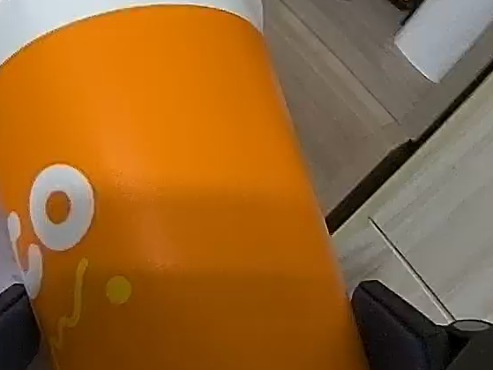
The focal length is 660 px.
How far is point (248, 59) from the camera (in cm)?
14.3
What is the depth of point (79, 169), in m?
0.12
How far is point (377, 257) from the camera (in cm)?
46.6
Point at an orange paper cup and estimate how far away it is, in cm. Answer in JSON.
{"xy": [173, 250], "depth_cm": 11.7}
